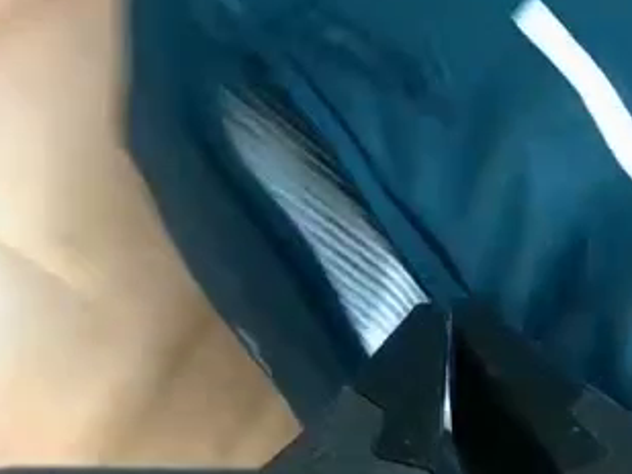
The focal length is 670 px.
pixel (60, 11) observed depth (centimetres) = 21
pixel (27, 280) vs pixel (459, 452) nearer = pixel (459, 452)
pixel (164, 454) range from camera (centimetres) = 19
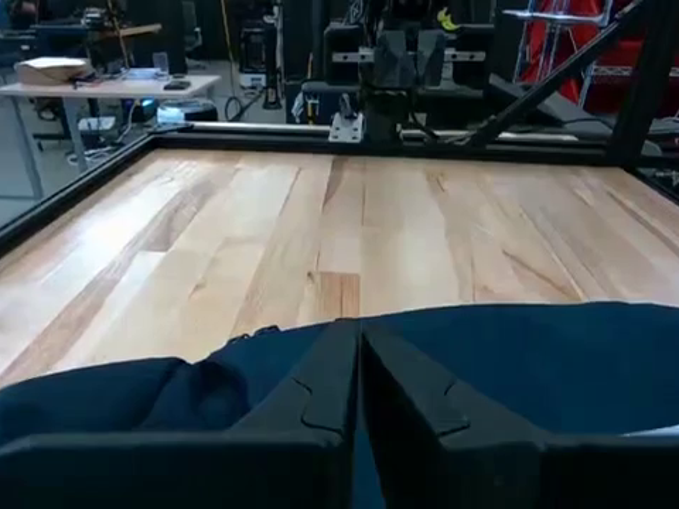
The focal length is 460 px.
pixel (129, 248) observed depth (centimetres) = 45
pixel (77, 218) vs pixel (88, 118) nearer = pixel (77, 218)
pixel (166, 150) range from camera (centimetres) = 74
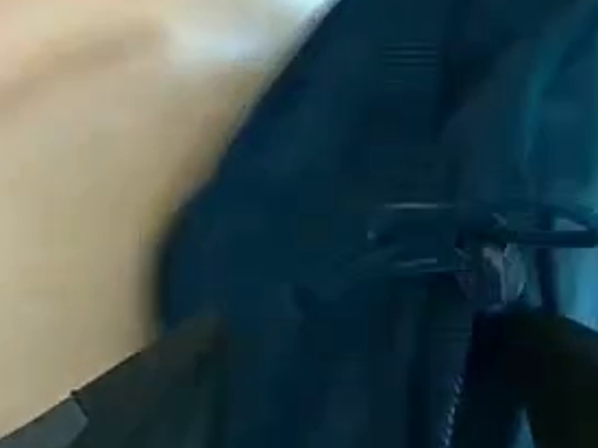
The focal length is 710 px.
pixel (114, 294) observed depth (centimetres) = 19
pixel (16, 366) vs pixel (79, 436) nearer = pixel (79, 436)
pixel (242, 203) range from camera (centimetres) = 18
